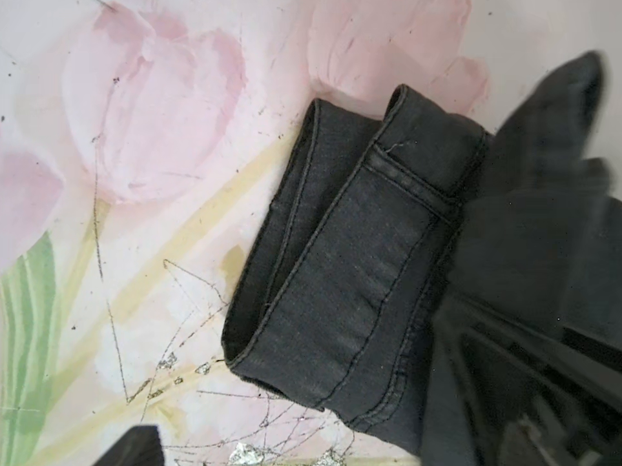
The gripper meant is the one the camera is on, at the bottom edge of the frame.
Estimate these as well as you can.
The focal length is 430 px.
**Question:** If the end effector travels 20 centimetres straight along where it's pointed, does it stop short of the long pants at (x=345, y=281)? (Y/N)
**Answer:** N

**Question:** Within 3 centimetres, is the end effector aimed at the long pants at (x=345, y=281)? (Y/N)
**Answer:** N

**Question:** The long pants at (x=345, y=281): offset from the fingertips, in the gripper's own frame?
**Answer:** 0.6 centimetres to the right, then 5.7 centimetres down, then 13.6 centimetres forward

